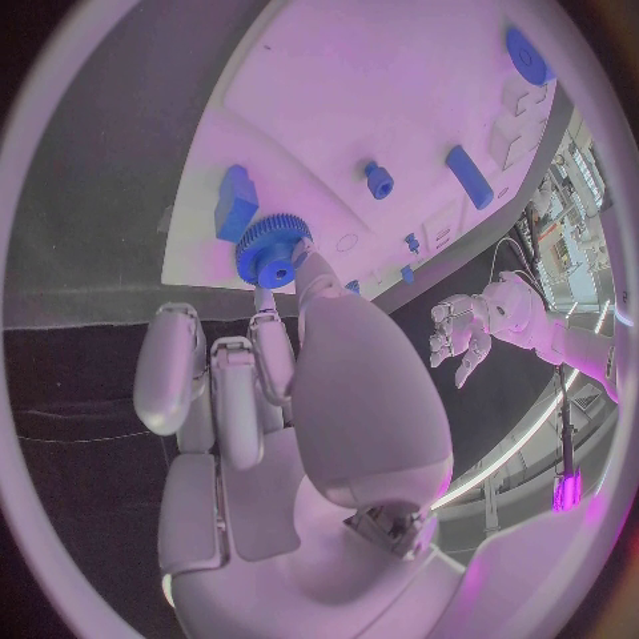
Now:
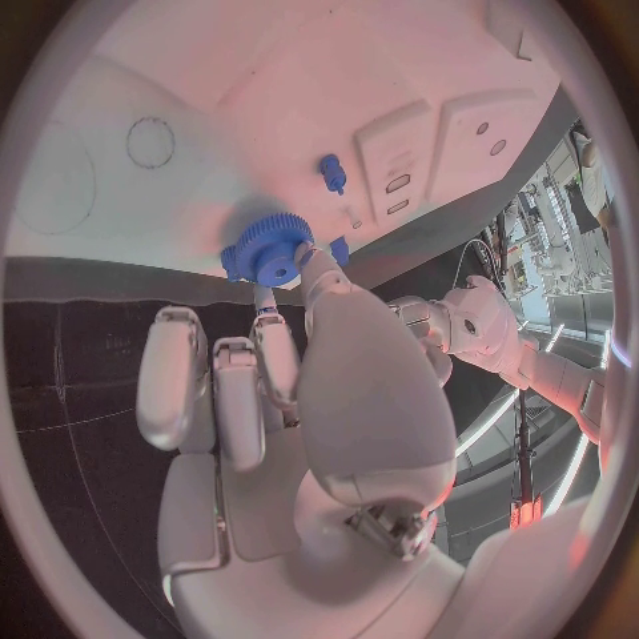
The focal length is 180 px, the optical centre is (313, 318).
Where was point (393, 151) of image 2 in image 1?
[440, 224]
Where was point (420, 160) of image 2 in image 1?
[454, 220]
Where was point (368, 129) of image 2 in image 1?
[429, 219]
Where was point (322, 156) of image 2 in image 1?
[407, 234]
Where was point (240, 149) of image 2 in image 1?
[377, 240]
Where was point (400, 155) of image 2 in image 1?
[443, 223]
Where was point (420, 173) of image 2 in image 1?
[454, 224]
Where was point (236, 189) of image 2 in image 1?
[368, 255]
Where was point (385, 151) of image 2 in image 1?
[436, 225]
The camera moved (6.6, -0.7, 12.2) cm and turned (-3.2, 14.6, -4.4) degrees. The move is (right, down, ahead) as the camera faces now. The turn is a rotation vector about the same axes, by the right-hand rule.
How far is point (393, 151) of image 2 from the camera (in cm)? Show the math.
In image 1: (440, 224)
Lens distortion: too large to triangulate
Depth ≈ 9.4 cm
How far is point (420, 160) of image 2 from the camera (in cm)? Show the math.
In image 1: (454, 220)
Lens distortion: too large to triangulate
Depth ≈ 10.7 cm
